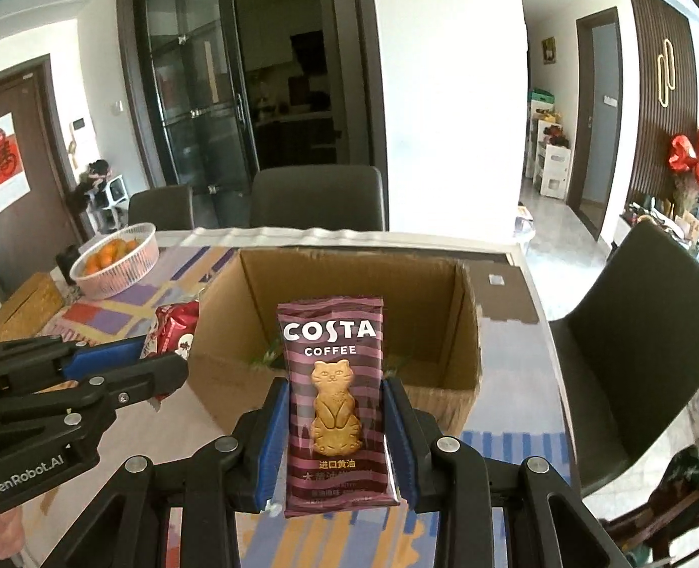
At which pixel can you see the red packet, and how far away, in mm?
(176,328), 131 mm

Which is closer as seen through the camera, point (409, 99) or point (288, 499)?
point (288, 499)

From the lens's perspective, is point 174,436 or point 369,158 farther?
point 369,158

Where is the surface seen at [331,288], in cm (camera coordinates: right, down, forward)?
(-1.8, 0.5, 31.9)

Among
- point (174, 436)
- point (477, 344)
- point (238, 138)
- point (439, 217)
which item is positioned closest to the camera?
point (477, 344)

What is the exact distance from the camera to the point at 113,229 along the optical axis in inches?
68.56

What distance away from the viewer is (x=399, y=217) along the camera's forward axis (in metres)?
1.424

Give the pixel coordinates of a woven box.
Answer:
(24,308)

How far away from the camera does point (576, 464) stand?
0.223 metres

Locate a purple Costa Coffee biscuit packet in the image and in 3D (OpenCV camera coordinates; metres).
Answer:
(334, 408), at (-0.005, 0.046, 0.109)

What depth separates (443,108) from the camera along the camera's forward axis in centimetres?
108.0

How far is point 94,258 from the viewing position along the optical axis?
57.2 centimetres

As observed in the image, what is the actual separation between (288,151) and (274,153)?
14.7cm

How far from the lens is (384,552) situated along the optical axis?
7.56 inches

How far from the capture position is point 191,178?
5.788 ft

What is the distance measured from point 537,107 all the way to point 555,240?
2.016 meters

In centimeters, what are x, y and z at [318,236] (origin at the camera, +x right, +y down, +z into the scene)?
(-6.7, -10.3, 66.8)

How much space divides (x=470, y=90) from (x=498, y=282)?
0.955 metres

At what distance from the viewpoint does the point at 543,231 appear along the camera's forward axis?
2.223 metres

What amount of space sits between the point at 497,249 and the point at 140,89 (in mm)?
2136
